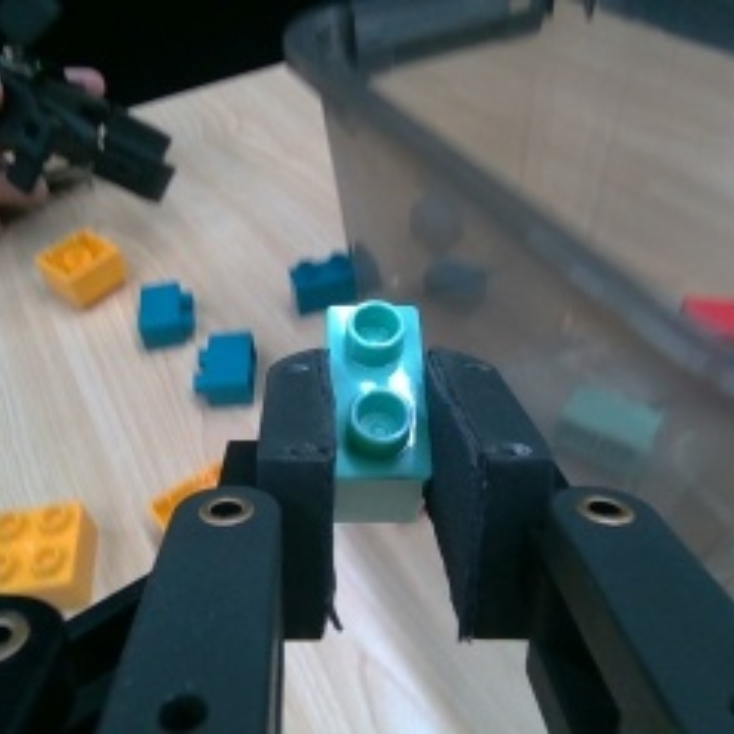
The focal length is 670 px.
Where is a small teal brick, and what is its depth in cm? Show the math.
Location: (374, 429)
Opposite edges: (374, 301), (385, 520)
Span in pixels = sqrt((385 - 374)^2 + (520 - 301)^2) = 219 px
Physical span: about 3.3 cm
Distance from the camera = focal length * physical span / span in pixels = 670 * 3.3 / 219 = 10.1 cm
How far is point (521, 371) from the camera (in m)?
0.185
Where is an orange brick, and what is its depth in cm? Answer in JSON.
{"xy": [38, 564], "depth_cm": 21.4}
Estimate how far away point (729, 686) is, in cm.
4.9
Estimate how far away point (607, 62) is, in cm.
28.8
